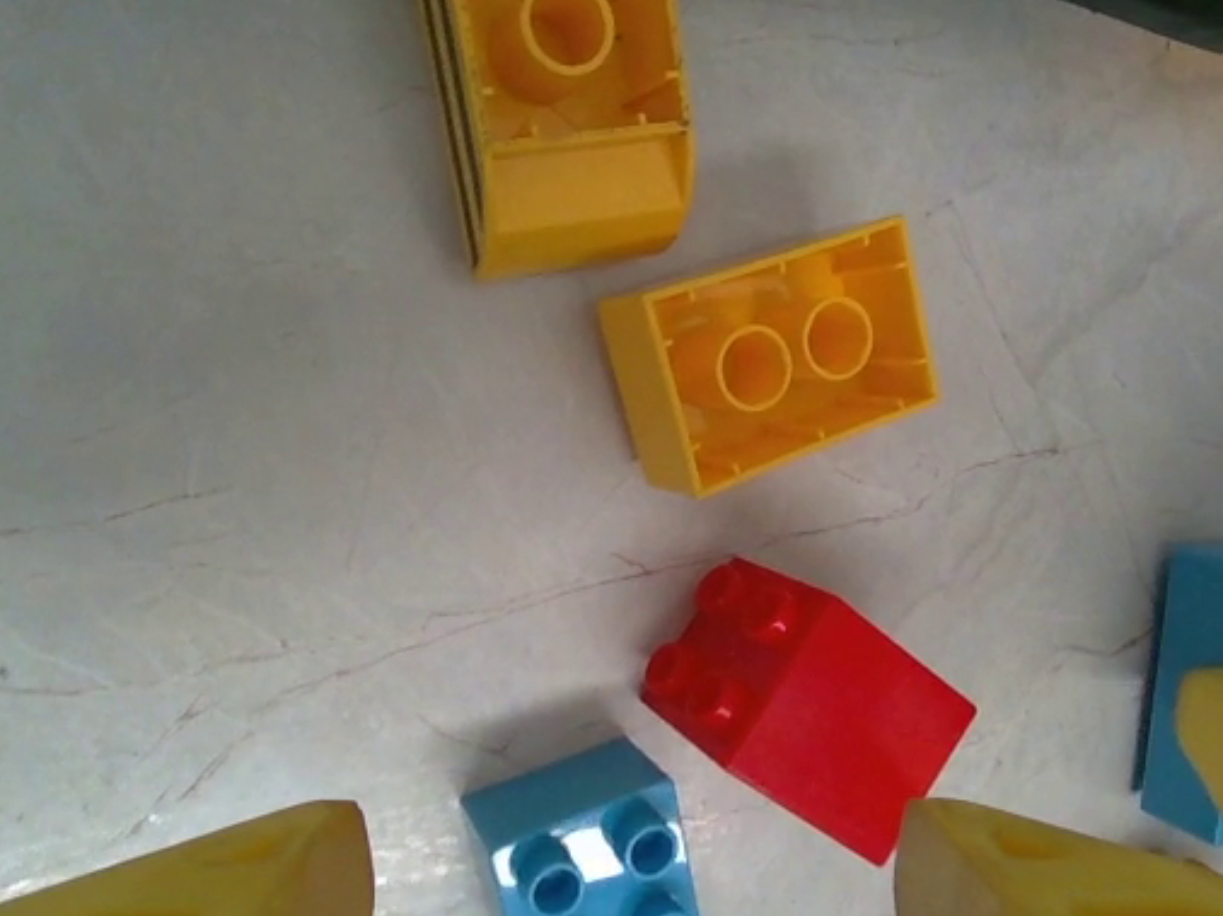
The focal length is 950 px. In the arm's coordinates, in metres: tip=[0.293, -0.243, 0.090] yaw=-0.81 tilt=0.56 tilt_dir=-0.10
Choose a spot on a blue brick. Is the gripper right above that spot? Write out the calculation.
Blue brick: at (581, 842)
Spot straight below the gripper: (447, 671)
Gap right in the image ≈ 0.015 m
Gap up in the image ≈ -0.024 m
Image right, in the arm's axes = (cos(yaw), sin(yaw)) = (cos(-0.81), sin(-0.81)) = (0.689, -0.724)
Image up, in the arm's axes = (-sin(yaw), cos(yaw)) = (0.724, 0.689)
Move = gap right × image right + gap up × image up = 0.015 × (0.689, -0.724) + (-0.024) × (0.724, 0.689) = (-0.007, -0.027) m
New position = tip + move = (0.293, -0.243) + (-0.007, -0.027) = (0.286, -0.270) m
Distance to move = √((-0.007)² + (-0.027)²) = 0.028 m
Lined up (within 0.02 m)? 0.028 ≥ 0.02, so no
